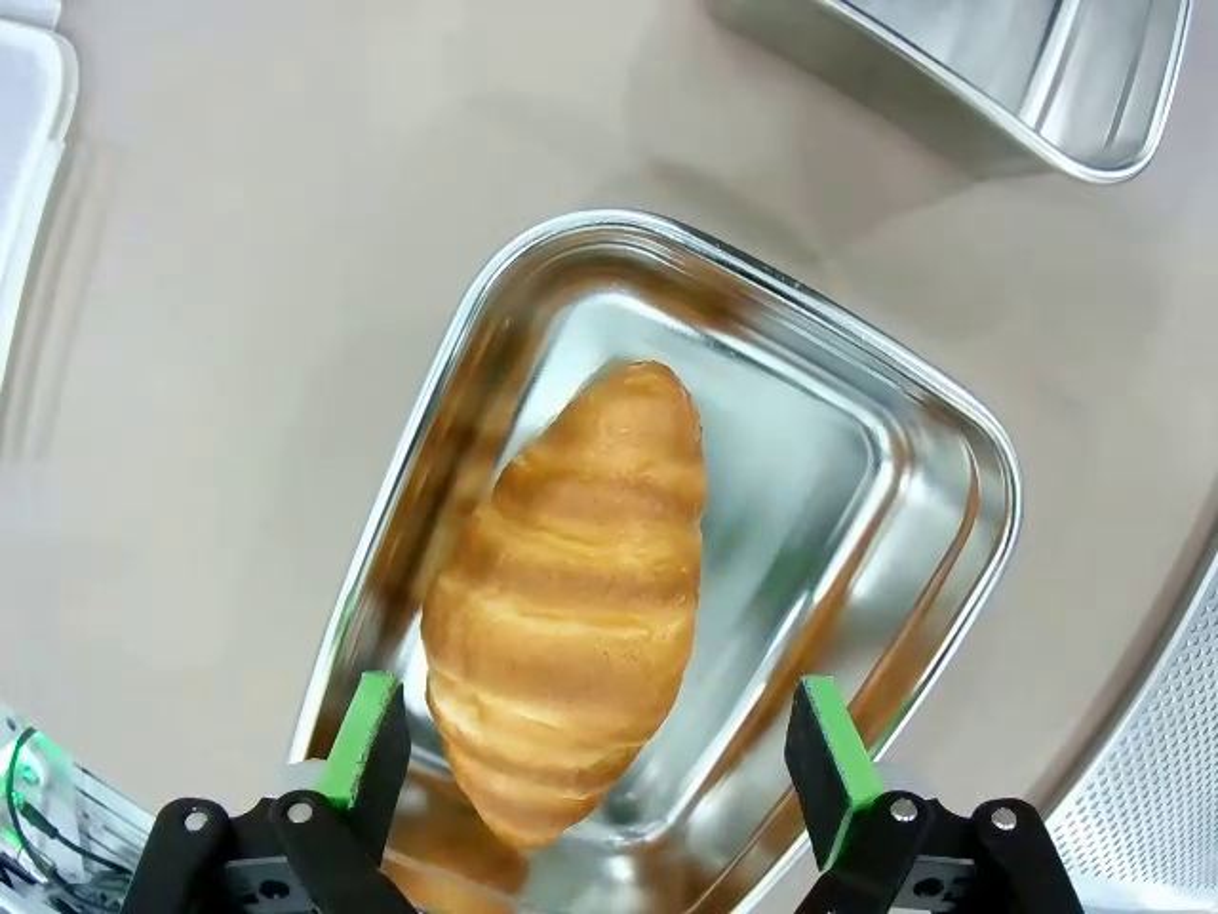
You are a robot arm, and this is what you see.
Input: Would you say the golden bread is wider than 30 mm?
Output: Yes.
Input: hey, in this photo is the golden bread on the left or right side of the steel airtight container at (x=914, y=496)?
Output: Left.
